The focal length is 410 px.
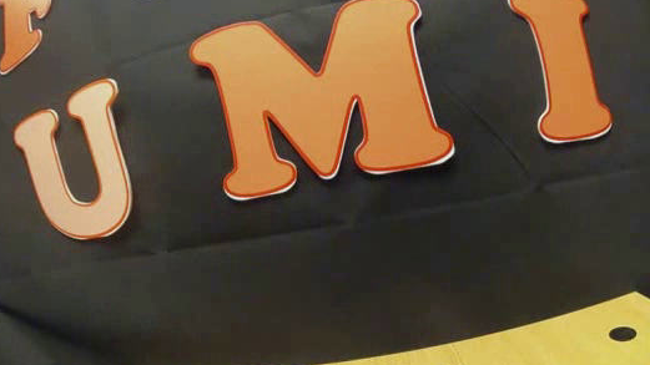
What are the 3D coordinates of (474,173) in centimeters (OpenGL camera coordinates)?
(25.6, 2.2, -65.0)

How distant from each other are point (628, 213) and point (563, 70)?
348mm

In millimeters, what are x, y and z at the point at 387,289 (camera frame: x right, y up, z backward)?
(118, -221, -705)

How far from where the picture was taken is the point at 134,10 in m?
0.657

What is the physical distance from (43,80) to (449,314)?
1.015 meters

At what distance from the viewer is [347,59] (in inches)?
24.91

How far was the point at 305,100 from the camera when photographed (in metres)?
0.647

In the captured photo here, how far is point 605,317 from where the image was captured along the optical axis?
25.03 inches

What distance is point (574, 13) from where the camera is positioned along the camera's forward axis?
590mm

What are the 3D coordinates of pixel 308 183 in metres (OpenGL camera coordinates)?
(-0.027, -0.002, -0.675)

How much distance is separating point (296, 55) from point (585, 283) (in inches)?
29.51

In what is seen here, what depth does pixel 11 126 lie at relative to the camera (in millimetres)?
705

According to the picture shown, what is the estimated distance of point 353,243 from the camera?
0.692m

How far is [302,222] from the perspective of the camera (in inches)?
27.10

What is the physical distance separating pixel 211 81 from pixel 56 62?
0.381 meters

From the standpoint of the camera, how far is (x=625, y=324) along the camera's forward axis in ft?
1.906

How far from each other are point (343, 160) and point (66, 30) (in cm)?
66.8

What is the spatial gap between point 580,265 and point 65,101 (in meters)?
1.115
